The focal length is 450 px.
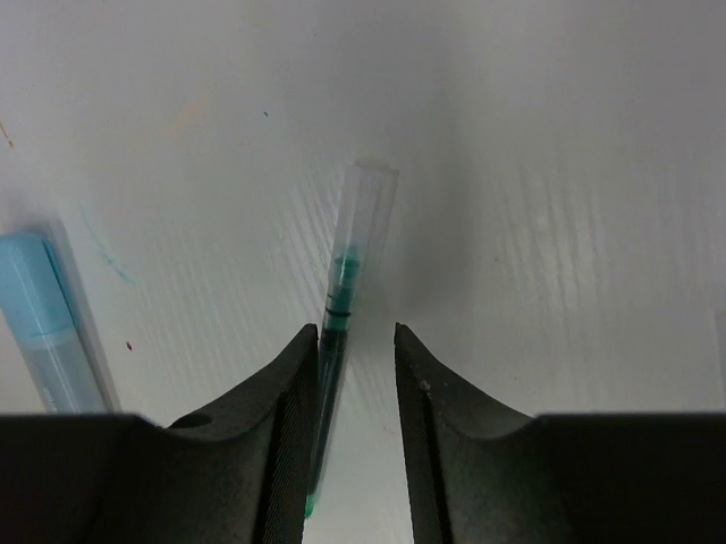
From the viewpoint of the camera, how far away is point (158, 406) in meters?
0.188

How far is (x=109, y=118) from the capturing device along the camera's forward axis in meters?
0.161

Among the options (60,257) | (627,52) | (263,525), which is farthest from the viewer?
(60,257)

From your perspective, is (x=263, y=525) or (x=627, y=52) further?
(x=627, y=52)

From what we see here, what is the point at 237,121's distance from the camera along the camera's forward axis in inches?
5.94

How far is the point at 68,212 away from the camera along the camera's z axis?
0.174 meters

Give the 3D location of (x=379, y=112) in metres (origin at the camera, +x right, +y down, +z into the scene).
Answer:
(0.006, -0.051, 0.140)

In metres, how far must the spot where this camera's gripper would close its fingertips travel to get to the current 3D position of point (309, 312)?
0.023

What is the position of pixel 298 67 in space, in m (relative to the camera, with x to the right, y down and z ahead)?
(-0.020, -0.066, 0.142)

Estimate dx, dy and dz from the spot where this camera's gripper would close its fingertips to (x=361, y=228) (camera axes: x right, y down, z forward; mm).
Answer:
(2, -36, 2)

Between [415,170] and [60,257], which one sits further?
[60,257]

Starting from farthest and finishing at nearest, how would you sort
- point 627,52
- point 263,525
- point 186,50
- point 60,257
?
point 60,257 > point 186,50 > point 627,52 > point 263,525

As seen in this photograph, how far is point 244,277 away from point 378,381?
6.3 centimetres

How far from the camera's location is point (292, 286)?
16.1 cm

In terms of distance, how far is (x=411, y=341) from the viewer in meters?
0.126

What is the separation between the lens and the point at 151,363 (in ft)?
0.602

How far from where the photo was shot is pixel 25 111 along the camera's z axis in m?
0.167

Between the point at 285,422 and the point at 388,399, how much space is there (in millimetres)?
88

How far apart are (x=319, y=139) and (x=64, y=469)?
0.423ft

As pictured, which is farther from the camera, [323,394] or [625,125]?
[323,394]

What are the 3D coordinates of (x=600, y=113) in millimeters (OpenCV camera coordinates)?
(70, -46, 127)

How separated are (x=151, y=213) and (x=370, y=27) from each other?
103 millimetres

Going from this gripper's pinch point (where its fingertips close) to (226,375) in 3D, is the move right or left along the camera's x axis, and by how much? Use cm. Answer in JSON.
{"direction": "left", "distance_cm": 5.2}

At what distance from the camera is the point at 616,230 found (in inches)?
5.28

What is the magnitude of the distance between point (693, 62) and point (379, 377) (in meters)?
0.135

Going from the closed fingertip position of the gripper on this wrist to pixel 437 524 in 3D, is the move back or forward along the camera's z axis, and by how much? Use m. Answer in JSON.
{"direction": "back", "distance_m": 0.081}
